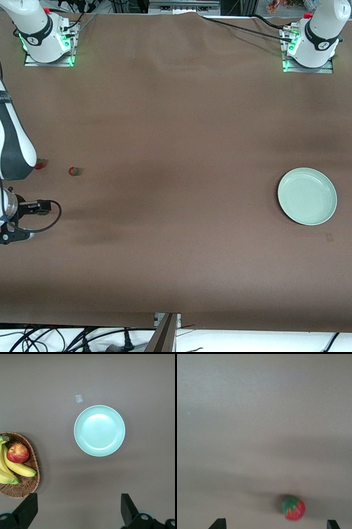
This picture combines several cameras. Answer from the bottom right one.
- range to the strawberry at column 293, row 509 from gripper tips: 6.3 centimetres.
